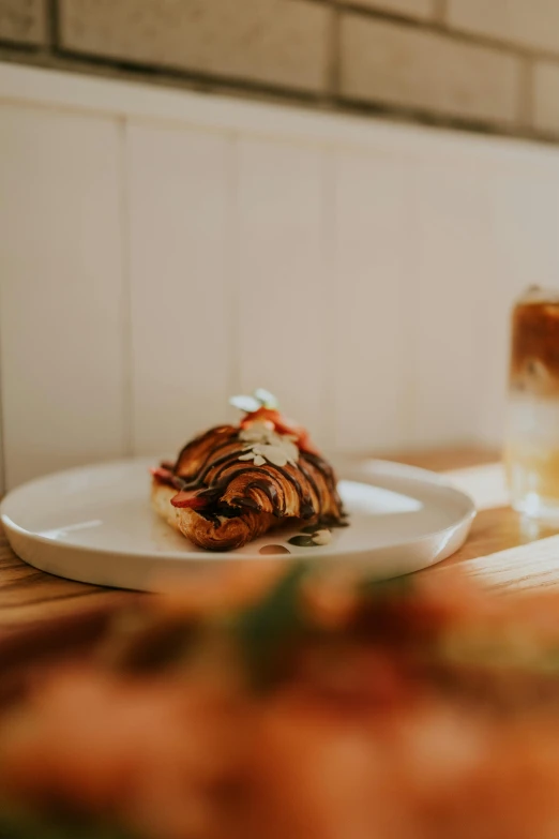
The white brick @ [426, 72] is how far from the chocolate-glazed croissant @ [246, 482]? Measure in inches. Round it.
22 in or so.
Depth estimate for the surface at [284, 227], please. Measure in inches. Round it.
Somewhere near 40 in.
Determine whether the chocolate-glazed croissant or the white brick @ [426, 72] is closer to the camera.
Closer: the chocolate-glazed croissant
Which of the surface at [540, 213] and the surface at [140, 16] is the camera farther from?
The surface at [540, 213], I'd say.
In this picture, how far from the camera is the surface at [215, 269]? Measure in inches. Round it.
Its depth is about 39 in.
